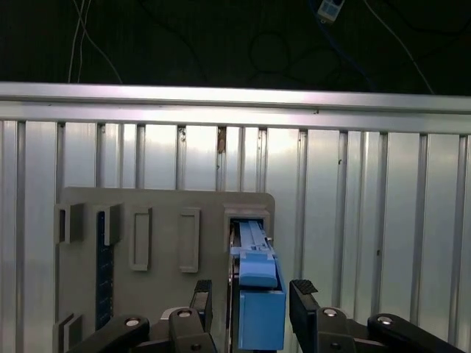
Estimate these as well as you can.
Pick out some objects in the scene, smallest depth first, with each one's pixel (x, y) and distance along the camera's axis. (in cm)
- blue plastic device: [262, 288], 13.4 cm
- dark blue strip: [104, 254], 26.5 cm

